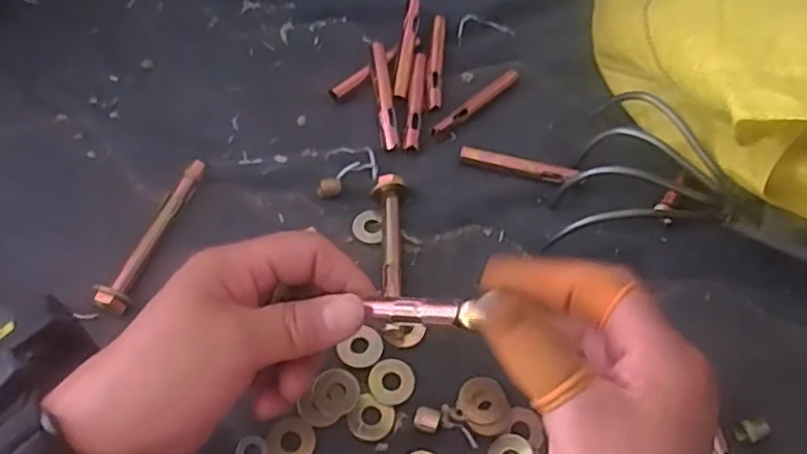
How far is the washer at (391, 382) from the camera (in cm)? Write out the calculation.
Edges: (367, 382), (415, 382)
Actual span ~ 2.6 cm
Span in the image = 415 - 367 = 48 px
Focal length ~ 640 px
Distance = focal length * actual span / span in the image = 640 * 2.6 / 48 = 34.7 cm
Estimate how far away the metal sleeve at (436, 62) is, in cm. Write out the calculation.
Edges: (438, 14), (433, 109)
Actual span ~ 6.9 cm
Span in the image = sqrt((438 - 433)**2 + (109 - 14)**2) = 95 px
Distance = focal length * actual span / span in the image = 640 * 6.9 / 95 = 46.5 cm
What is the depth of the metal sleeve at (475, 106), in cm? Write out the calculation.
Edges: (433, 135), (517, 71)
Actual span ~ 7.4 cm
Span in the image = sqrt((517 - 433)**2 + (135 - 71)**2) = 106 px
Distance = focal length * actual span / span in the image = 640 * 7.4 / 106 = 44.7 cm
